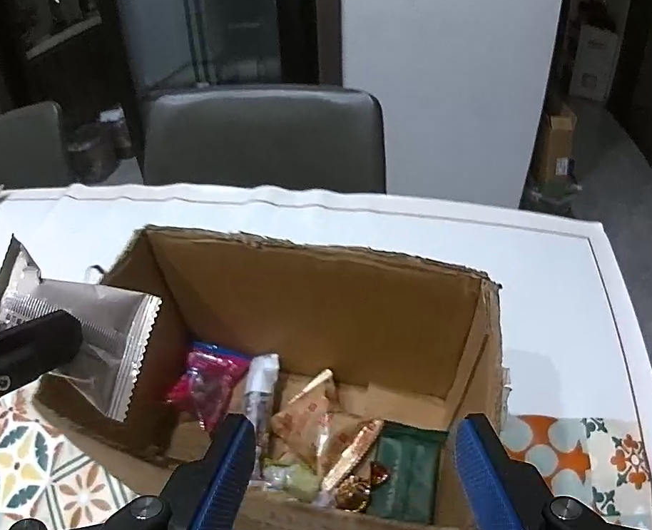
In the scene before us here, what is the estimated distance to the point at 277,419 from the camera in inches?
12.46

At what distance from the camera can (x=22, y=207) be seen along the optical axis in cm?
63.5

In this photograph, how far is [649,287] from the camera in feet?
4.52

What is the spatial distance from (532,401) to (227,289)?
267 mm

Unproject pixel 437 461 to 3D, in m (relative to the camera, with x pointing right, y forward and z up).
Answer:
(0.079, 0.284, -0.139)

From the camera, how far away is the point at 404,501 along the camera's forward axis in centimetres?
26.6

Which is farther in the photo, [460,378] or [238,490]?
[460,378]

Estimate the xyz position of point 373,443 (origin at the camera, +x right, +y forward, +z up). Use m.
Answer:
(0.033, 0.297, -0.128)

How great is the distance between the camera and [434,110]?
1229 millimetres

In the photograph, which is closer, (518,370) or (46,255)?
(518,370)

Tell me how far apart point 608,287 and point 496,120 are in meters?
0.92

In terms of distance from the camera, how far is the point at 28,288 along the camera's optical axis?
0.474 feet

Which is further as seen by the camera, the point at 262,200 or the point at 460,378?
the point at 262,200

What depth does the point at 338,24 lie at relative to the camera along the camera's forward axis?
1.10m

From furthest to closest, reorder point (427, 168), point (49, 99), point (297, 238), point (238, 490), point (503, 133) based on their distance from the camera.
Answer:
point (49, 99) → point (427, 168) → point (503, 133) → point (297, 238) → point (238, 490)

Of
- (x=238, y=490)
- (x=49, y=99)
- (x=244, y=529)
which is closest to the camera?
(x=238, y=490)

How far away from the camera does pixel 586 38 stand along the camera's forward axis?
2.49 m

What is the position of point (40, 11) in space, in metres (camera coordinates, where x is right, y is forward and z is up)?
(-1.799, 1.978, 1.618)

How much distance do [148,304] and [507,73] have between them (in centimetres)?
123.1

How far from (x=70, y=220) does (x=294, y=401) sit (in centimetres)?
47.8

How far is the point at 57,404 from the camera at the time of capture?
207 millimetres

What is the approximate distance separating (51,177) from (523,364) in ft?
2.86

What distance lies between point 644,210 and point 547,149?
996mm
